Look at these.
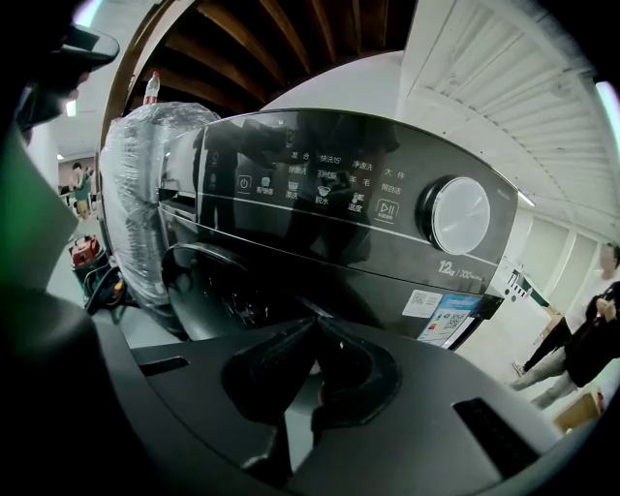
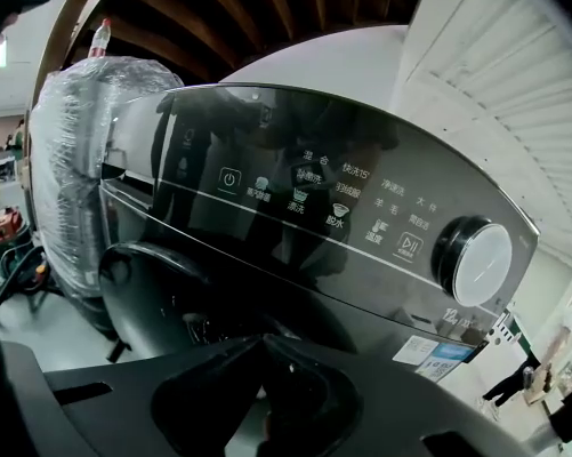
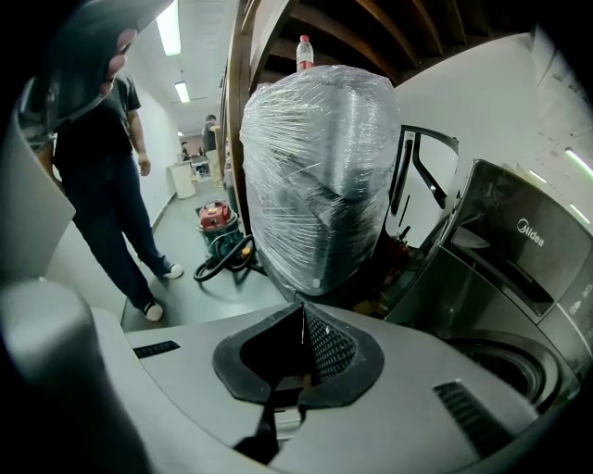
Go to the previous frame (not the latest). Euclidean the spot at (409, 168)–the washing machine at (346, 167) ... 0.038 m
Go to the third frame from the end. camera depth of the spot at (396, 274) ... 0.117 m
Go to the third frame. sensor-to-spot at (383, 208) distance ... 0.564 m
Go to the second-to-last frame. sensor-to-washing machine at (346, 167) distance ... 0.099 m
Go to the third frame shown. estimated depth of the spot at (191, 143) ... 3.238 m
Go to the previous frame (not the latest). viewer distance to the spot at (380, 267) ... 0.106 m
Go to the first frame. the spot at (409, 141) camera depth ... 0.083 m
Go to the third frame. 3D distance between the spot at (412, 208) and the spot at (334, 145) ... 0.803 m
